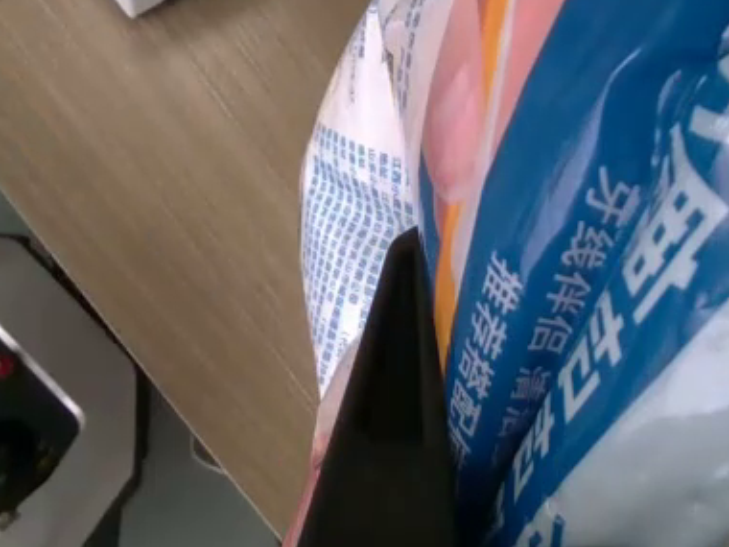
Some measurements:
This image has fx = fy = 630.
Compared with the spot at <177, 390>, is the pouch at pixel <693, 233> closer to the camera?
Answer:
yes
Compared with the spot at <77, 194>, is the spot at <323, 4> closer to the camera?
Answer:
no
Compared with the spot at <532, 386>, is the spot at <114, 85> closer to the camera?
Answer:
no
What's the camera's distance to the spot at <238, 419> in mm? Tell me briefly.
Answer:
367 mm from the camera.
